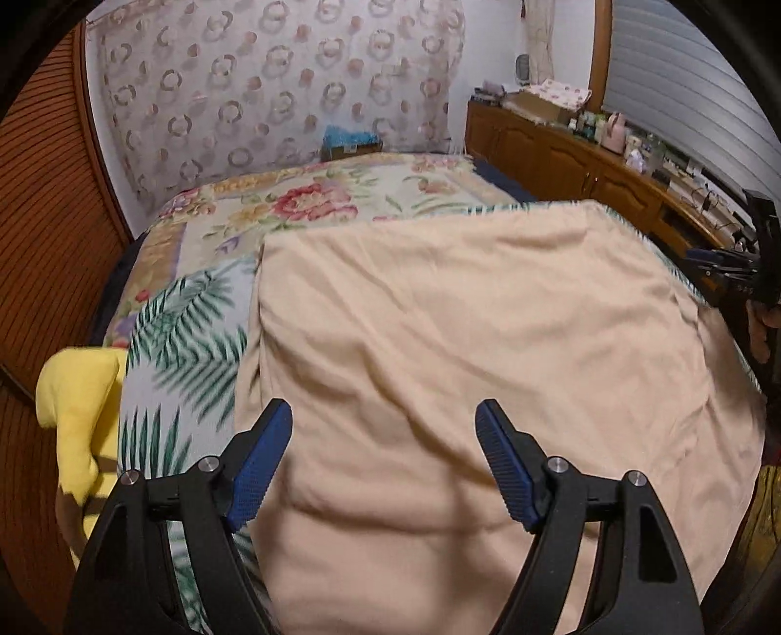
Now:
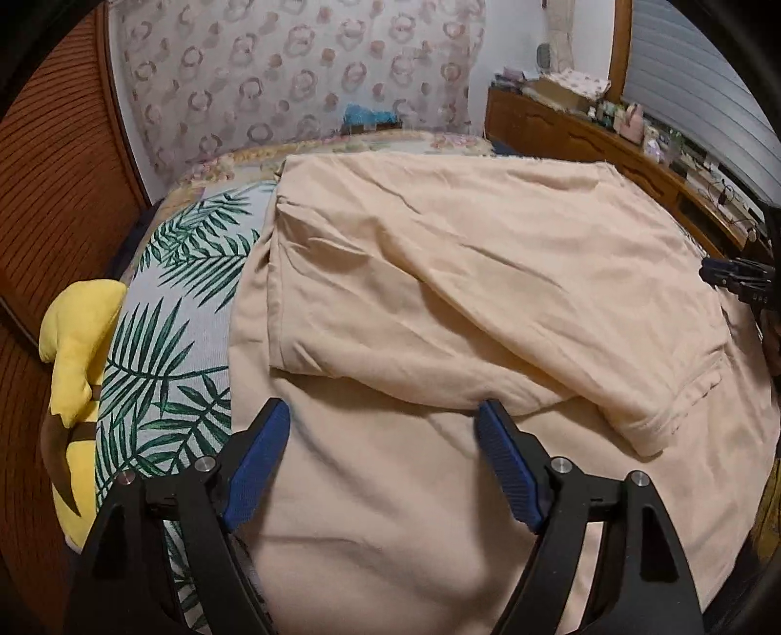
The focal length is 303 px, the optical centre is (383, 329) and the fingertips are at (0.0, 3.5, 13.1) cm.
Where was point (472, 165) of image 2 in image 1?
[457, 231]
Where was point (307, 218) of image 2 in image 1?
[294, 345]
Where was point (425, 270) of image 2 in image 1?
[412, 402]
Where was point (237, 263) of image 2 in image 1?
[228, 371]
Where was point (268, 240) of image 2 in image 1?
[255, 351]
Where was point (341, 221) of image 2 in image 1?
[328, 346]
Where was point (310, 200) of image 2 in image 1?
[294, 313]
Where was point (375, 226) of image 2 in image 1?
[362, 353]
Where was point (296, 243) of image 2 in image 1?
[284, 364]
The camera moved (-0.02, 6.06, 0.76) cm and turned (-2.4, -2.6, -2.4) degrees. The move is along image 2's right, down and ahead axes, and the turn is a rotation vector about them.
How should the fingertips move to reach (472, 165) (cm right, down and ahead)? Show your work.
In image 1: (457, 231)
Lens distortion: too large to triangulate
Depth by eye: about 26.0 cm
Right of the camera: about 8.9 cm
Down from the camera: about -16.3 cm
From the fingertips = (right, down, depth) - fingertips = (8.9, -16.3, 26.0) - (0.0, 3.5, 13.1) = (8.9, -19.8, 12.9) cm
Would closing now pinch that exact spot? no
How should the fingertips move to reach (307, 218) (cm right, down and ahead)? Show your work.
In image 1: (294, 345)
Lens distortion: too large to triangulate
Depth by eye: about 15.9 cm
Right of the camera: about -4.2 cm
Down from the camera: about -6.3 cm
From the fingertips = (right, down, depth) - fingertips = (-4.2, -6.3, 15.9) - (0.0, 3.5, 13.1) = (-4.2, -9.8, 2.8) cm
Would closing now pinch that exact spot? no
